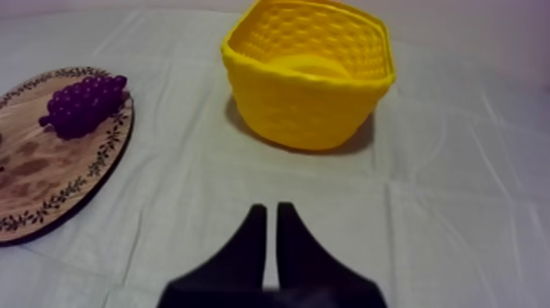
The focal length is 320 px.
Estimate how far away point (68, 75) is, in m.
0.402
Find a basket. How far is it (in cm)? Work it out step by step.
Location: (303, 115)
Opposite edges: (227, 75), (395, 75)
Apparent size = 395 - 227 = 168 px
Actual size ≈ 16.9 cm
Distance = focal length × actual size / apparent size = 320 × 16.9 / 168 = 32.2 cm
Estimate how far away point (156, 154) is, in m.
0.336
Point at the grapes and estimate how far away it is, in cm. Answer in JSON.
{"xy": [81, 105], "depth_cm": 31.8}
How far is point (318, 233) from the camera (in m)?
0.296
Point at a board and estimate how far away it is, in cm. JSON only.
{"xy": [33, 180], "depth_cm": 28.4}
